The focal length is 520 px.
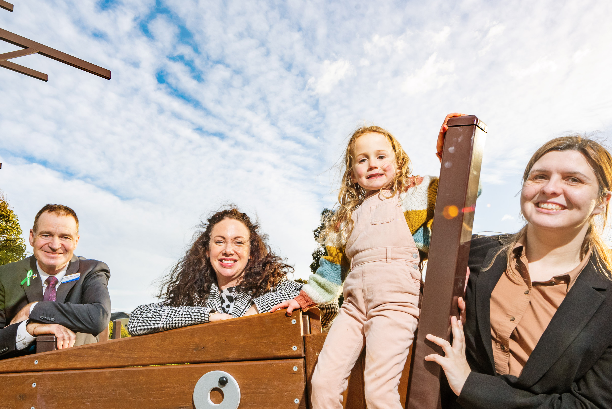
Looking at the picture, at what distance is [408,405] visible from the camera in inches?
59.0

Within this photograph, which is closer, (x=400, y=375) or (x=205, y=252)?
(x=400, y=375)

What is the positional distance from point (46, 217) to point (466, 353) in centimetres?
255

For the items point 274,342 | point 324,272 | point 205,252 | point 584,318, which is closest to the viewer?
point 584,318

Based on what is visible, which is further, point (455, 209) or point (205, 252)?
point (205, 252)

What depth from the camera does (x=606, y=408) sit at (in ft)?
4.47

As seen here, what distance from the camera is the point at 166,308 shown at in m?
2.38

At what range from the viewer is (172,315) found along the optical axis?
2314 mm

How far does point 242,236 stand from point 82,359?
44.9 inches

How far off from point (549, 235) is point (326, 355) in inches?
29.5

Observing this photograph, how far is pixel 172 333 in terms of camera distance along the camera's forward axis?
1777 millimetres

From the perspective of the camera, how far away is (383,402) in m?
1.48

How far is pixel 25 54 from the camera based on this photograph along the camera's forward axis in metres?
8.24

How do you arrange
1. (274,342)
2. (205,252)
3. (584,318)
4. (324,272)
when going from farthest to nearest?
(205,252)
(324,272)
(274,342)
(584,318)

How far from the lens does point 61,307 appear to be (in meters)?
2.60

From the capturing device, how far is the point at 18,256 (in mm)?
19254

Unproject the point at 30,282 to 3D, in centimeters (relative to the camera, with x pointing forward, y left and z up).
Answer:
(303, 167, -48)

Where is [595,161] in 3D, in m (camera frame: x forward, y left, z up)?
(1.56, -0.82, 0.11)

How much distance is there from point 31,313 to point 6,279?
0.65 meters

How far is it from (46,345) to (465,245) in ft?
5.47

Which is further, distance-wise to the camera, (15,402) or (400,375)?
(15,402)

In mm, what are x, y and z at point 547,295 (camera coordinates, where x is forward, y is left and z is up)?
(1555, -701, -273)

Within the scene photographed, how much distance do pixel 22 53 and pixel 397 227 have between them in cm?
836
